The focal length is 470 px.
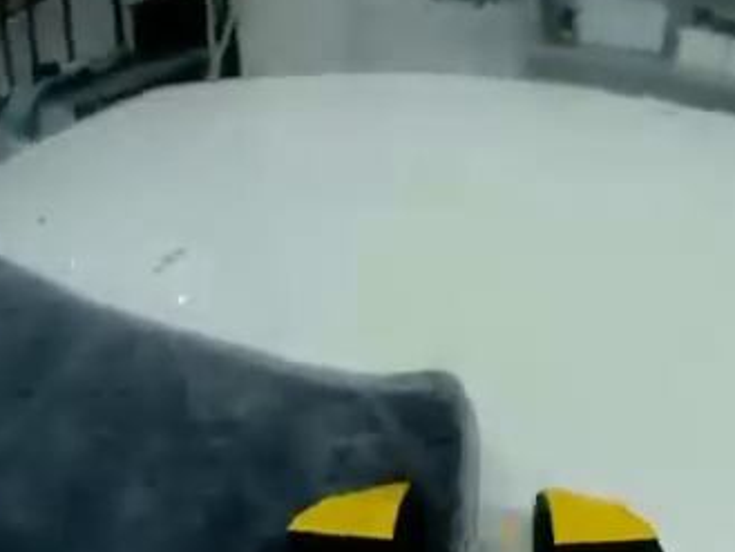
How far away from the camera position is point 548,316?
19.1 cm

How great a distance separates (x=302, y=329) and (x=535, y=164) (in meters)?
0.240

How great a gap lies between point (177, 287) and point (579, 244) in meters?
0.217

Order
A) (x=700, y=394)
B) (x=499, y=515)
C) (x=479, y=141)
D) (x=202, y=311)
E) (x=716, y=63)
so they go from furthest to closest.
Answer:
(x=716, y=63)
(x=479, y=141)
(x=202, y=311)
(x=700, y=394)
(x=499, y=515)

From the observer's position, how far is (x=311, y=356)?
186 millimetres

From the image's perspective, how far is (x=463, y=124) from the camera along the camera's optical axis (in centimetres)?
45.0

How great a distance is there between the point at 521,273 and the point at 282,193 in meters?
0.182

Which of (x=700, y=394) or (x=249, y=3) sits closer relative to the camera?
(x=700, y=394)

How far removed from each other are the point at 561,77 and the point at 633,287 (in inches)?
84.40

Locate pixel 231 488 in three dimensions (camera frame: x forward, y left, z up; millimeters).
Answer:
(127, 43, -62)

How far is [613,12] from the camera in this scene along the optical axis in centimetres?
147.3

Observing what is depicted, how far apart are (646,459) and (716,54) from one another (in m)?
2.014

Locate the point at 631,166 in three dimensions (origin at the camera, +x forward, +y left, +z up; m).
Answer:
(0.336, -0.212, 0.092)

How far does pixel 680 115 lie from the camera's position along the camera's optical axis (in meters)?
0.492

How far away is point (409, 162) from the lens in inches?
14.18

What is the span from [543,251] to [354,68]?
7.811 feet

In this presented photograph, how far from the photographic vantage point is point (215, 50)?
2.350 meters

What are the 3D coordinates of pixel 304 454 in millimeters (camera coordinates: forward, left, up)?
(136, 20, -53)

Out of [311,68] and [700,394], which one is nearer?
[700,394]

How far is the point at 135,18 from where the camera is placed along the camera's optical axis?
3120mm

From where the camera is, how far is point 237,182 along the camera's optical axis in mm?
360

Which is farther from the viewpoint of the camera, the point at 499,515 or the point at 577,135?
the point at 577,135

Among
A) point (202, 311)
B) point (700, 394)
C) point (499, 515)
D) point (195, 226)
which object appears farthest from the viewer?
point (195, 226)
